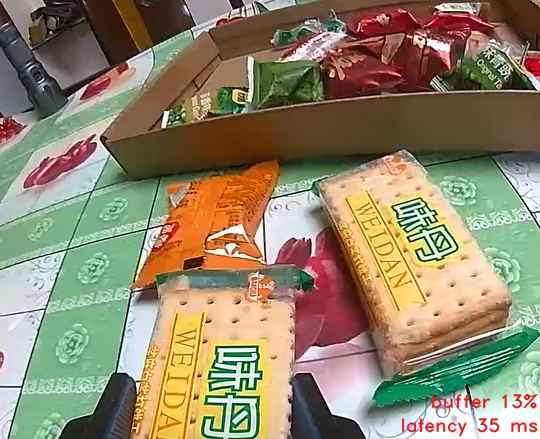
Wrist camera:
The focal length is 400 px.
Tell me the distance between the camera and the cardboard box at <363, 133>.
195 mm
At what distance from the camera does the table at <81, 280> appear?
202 mm
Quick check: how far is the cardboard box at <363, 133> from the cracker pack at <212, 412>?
148 mm
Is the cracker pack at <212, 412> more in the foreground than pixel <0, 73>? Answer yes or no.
Yes
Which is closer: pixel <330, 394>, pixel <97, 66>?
Pixel <330, 394>
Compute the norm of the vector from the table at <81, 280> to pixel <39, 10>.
1463 mm
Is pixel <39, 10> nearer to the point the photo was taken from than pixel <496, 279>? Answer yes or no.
No
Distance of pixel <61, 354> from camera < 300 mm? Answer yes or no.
Yes
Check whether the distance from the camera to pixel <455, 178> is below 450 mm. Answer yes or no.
Yes
